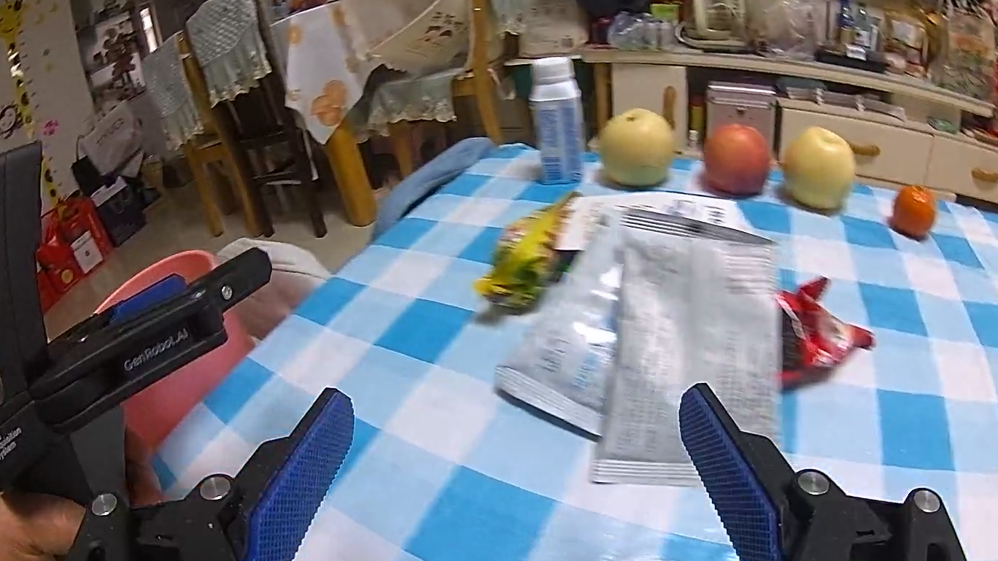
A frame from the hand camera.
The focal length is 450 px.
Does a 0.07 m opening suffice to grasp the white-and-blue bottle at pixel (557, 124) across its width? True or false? True.
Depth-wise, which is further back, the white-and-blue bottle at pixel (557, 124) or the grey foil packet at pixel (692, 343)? That's the white-and-blue bottle.
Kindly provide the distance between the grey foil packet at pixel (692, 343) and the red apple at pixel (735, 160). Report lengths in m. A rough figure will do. The distance is about 0.26 m.
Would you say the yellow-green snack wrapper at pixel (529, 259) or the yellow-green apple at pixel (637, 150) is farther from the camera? I'd go with the yellow-green apple.
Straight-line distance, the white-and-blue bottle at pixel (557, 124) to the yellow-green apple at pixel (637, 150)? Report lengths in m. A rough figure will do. Roughly 0.09 m.
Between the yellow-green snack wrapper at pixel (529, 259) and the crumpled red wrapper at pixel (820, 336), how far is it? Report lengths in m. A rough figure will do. Just about 0.19 m.
